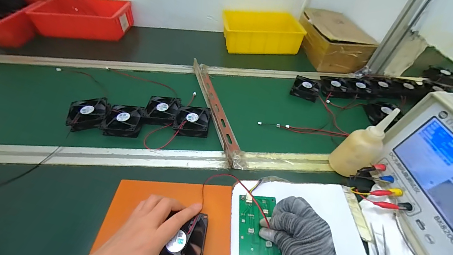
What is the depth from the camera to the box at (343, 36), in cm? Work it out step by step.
Edges: (301, 43), (378, 43)
Physical span across the view ≈ 29.0 cm
Span in the image = 378 - 301 = 77 px
Focal length ≈ 190 px
Depth = focal length * physical span / span in the image = 190 * 29.0 / 77 = 71.6 cm
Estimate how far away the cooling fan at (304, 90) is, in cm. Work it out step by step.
Edges: (292, 84), (319, 92)
Physical span across the view ≈ 8.5 cm
Span in the image = sqrt((319 - 292)^2 + (92 - 84)^2) = 28 px
Depth = focal length * physical span / span in the image = 190 * 8.5 / 28 = 57.7 cm
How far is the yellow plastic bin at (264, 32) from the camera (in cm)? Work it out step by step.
Edges: (223, 31), (306, 33)
Physical span across the view ≈ 33.1 cm
Span in the image = sqrt((306 - 223)^2 + (33 - 31)^2) = 83 px
Depth = focal length * physical span / span in the image = 190 * 33.1 / 83 = 75.8 cm
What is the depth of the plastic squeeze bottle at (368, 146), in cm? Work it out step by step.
Edges: (337, 173), (400, 110)
Physical span across the view ≈ 16.9 cm
Span in the image = sqrt((400 - 337)^2 + (173 - 110)^2) = 89 px
Depth = focal length * physical span / span in the image = 190 * 16.9 / 89 = 36.1 cm
